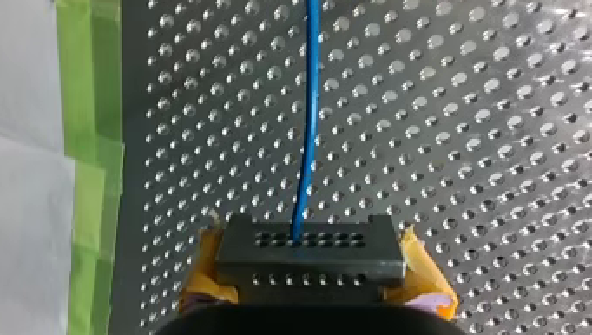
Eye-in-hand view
For this image, determine the depth of the black connector at [309, 247]. About 121 millimeters.
For this image, determine the depth of the spot at [28, 271]. About 492 millimeters.
For this image, determine the depth of the spot at [355, 240]. About 123 millimeters.
For this image, determine the depth of the spot at [256, 146]. About 382 millimeters.
For this image, determine the depth of the spot at [122, 134]. About 405 millimeters.
For this image, determine the depth of the spot at [143, 132]. About 400 millimeters.
